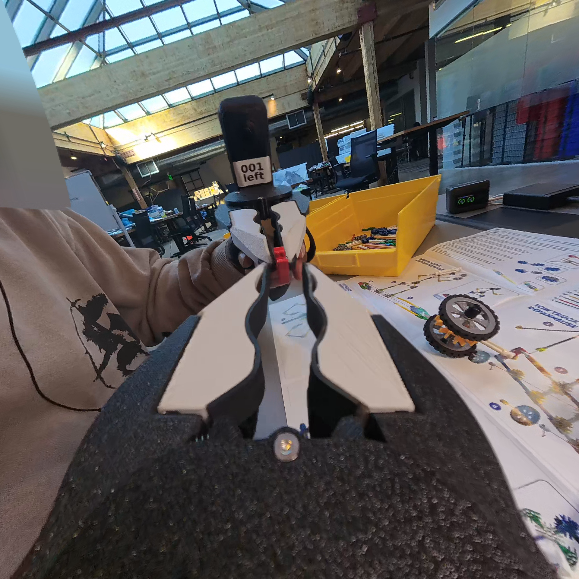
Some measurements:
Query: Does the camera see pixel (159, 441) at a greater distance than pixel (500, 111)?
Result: No.
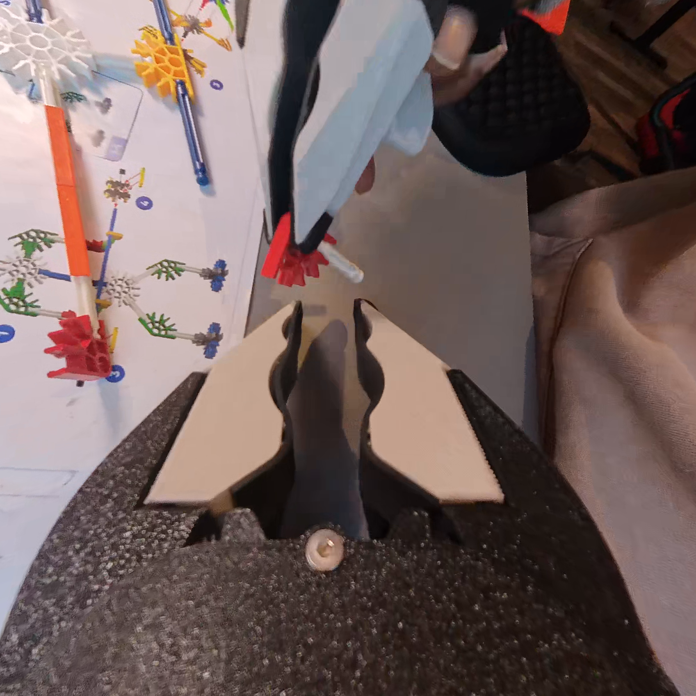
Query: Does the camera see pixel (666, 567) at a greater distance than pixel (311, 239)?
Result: Yes.
